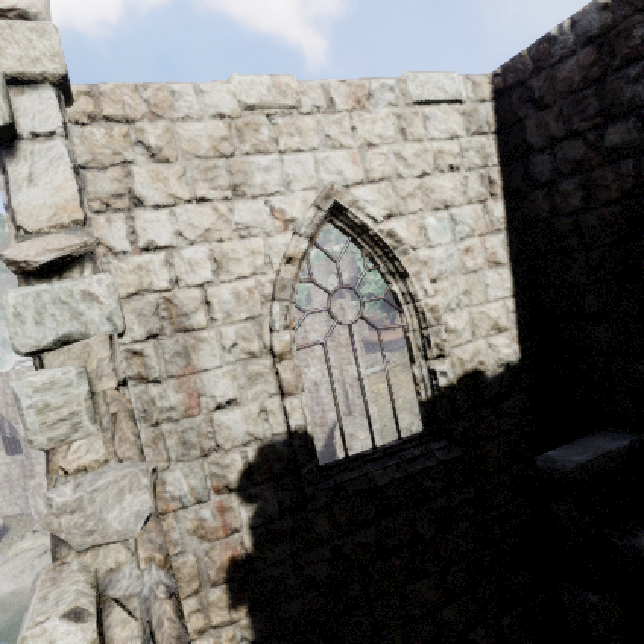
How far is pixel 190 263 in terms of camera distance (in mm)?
4748

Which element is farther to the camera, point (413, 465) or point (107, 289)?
point (413, 465)

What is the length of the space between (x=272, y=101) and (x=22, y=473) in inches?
1385

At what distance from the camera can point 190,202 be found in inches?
188

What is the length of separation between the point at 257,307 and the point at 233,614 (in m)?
3.06

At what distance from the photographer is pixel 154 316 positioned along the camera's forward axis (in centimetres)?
458

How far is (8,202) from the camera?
9.03ft

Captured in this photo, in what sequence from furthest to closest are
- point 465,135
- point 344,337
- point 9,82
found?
point 344,337
point 465,135
point 9,82

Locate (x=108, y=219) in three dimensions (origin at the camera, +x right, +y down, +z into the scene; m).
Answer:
(-2.00, -0.96, 4.46)

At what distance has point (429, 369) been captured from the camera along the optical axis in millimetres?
5893

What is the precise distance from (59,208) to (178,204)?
2.01 metres

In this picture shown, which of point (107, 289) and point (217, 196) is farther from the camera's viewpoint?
point (217, 196)

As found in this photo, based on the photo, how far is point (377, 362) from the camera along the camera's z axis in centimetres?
4497

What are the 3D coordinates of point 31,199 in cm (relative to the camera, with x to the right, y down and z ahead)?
(-170, -71, 276)

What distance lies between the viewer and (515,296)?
6431mm

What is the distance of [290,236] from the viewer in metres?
5.20

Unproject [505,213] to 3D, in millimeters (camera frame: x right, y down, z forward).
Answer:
(2346, -1400, 6440)

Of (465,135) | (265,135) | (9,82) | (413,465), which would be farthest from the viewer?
(465,135)

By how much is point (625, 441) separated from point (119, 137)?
5.97m

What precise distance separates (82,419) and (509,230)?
5721 millimetres

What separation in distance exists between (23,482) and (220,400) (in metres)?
34.4

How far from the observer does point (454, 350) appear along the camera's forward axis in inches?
236

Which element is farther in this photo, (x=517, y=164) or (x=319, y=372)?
(x=319, y=372)
